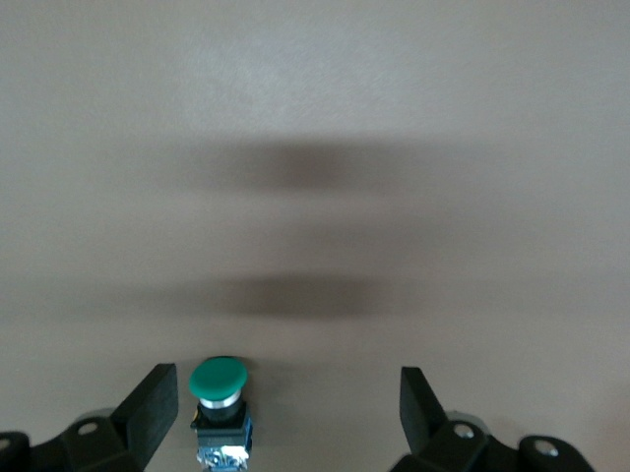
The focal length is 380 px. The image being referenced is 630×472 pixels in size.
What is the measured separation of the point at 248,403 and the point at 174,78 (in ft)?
0.763

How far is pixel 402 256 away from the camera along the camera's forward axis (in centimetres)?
25.7

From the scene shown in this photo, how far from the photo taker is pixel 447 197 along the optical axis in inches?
9.67

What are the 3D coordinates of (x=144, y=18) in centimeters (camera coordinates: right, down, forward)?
(-9.8, -12.4, 21.4)

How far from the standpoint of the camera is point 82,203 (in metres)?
0.243

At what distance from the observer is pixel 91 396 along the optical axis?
0.284 m

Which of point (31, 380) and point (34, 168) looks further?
point (31, 380)

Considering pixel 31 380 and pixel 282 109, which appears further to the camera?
pixel 31 380

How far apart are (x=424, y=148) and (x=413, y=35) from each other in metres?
0.065

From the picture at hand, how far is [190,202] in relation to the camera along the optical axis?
24.4 centimetres

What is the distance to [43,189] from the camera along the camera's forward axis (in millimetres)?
240

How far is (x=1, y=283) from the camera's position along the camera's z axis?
0.258m

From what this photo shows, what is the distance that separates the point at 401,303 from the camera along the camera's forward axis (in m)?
0.266

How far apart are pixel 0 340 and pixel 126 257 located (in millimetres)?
117

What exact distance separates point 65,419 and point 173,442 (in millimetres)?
83

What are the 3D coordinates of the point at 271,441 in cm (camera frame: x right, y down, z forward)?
(-3.7, 16.1, 29.9)

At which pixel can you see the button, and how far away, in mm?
[219, 403], 252 mm
